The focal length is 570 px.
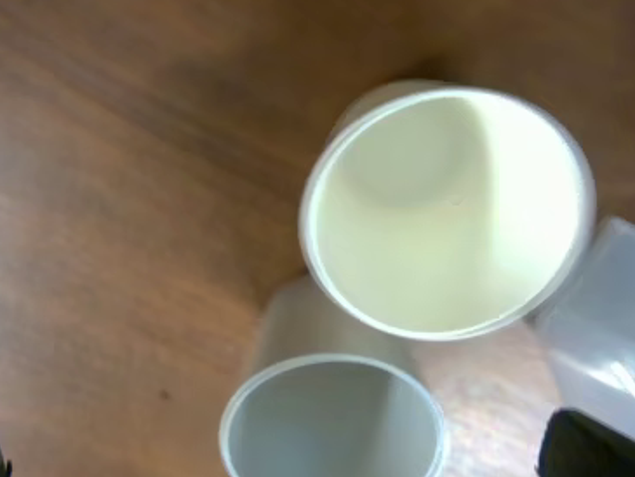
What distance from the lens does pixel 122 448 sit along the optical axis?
306 millimetres

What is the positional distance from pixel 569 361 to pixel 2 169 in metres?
0.279

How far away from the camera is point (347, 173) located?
239 millimetres

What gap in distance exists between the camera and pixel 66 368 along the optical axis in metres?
0.284

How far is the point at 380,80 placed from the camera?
0.228m

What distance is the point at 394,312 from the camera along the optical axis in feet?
0.578

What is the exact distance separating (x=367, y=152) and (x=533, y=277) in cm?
9.0

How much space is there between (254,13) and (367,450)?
0.178m

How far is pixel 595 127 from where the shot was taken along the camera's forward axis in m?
0.235

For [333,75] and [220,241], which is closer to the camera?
[333,75]

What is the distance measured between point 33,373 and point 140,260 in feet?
0.307

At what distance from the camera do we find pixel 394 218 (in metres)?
0.241

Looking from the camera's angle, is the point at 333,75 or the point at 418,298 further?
the point at 333,75

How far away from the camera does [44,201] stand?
0.248m

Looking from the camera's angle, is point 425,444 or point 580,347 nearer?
point 425,444

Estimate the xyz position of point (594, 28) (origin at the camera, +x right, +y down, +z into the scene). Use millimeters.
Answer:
(104, -79, 220)

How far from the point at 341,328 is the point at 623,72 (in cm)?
14.9

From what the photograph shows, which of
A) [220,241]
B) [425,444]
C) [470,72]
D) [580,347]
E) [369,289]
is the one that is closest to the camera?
[369,289]

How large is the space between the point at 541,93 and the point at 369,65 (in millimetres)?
69

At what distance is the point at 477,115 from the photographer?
8.99 inches

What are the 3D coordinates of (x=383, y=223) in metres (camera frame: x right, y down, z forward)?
(0.027, -0.006, 0.237)

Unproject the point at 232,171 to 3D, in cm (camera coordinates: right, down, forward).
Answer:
(-3.7, -2.9, 24.3)

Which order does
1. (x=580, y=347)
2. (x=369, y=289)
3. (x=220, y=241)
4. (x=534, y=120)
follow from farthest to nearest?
1. (x=580, y=347)
2. (x=220, y=241)
3. (x=369, y=289)
4. (x=534, y=120)
